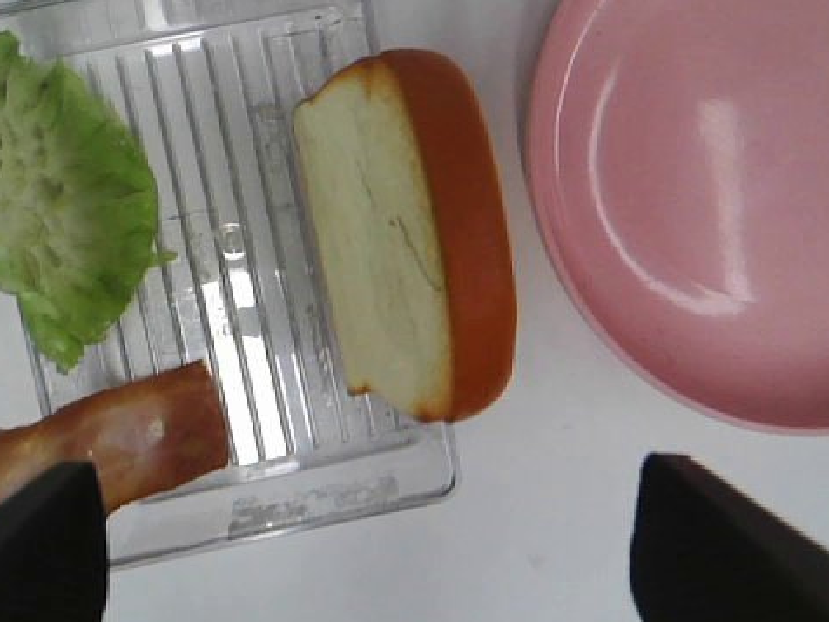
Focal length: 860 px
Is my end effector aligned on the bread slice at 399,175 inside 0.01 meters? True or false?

False

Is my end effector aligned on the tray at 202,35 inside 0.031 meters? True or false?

False

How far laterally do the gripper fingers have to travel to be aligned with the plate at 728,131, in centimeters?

14.2 centimeters right

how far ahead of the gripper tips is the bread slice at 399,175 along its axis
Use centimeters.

10.9 centimeters

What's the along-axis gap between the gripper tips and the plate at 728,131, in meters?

0.228 meters

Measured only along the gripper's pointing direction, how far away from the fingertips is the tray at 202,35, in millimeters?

240 millimeters

